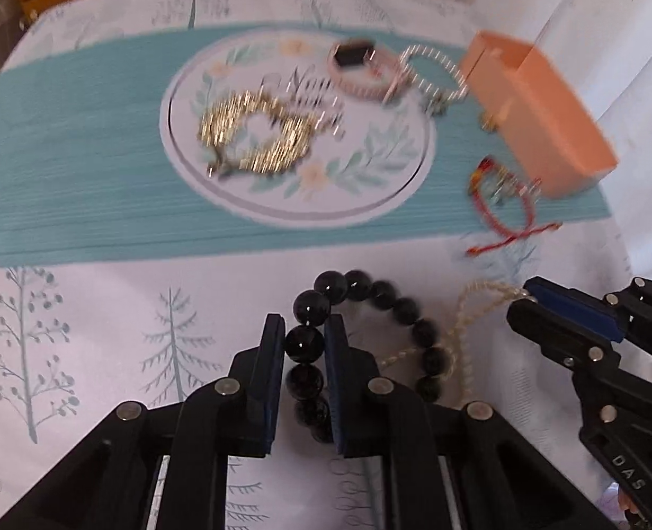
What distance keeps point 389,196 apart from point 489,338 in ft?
0.366

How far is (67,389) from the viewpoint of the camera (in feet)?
0.413

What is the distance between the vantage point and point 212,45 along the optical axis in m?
0.223

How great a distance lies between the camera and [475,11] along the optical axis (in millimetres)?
372

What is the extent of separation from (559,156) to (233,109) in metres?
0.253

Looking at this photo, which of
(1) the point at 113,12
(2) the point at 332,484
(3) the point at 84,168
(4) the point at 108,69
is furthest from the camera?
(1) the point at 113,12

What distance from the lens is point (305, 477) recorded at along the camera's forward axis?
14.1 cm

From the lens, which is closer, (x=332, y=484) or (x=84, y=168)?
(x=332, y=484)

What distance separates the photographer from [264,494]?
0.133 m

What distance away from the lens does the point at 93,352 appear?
13.7cm

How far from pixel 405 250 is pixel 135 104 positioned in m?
0.217

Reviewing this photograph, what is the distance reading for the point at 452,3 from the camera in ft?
1.178

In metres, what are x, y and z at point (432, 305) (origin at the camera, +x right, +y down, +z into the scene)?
(0.063, 0.024, 0.184)

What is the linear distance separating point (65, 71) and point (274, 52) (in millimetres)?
202

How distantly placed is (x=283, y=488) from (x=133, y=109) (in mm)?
260

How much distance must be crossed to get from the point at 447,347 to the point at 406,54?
0.260 m

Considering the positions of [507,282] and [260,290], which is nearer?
[260,290]

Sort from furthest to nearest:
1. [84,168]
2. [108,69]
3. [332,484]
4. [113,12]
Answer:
1. [113,12]
2. [108,69]
3. [84,168]
4. [332,484]

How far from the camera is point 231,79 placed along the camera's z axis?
0.695 ft

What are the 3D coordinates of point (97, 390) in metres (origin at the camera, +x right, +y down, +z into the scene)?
(-0.117, 0.070, 0.131)

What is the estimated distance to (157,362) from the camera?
14.4 centimetres

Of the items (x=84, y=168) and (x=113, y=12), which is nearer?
(x=84, y=168)

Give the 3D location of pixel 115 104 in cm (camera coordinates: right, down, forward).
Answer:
(-15.8, -11.8, 18.6)
